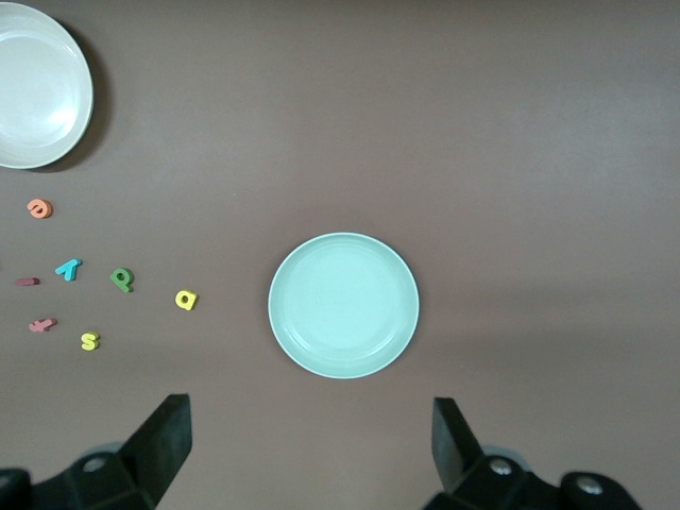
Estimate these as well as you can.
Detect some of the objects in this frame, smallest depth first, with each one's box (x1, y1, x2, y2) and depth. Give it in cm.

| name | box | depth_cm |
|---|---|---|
| white plate | [0, 2, 92, 169] | 52.9 |
| orange letter | [28, 199, 52, 219] | 55.1 |
| blue letter | [55, 258, 82, 282] | 56.1 |
| turquoise plate | [269, 233, 419, 378] | 56.3 |
| yellow letter | [175, 289, 198, 311] | 57.0 |
| yellow letter | [81, 332, 100, 351] | 57.4 |

